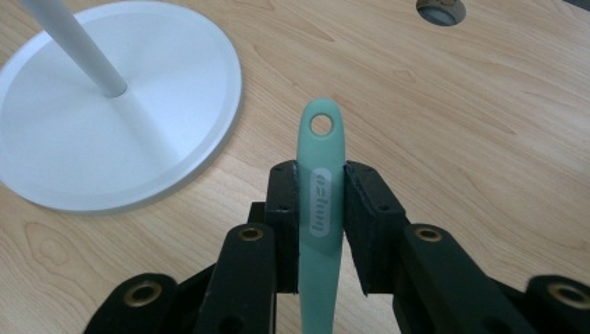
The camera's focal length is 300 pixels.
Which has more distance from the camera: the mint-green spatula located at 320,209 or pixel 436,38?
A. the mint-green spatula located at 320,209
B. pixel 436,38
B
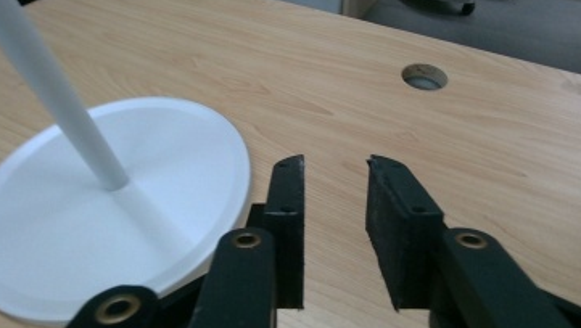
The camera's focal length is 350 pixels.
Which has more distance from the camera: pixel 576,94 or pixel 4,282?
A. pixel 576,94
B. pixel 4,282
A
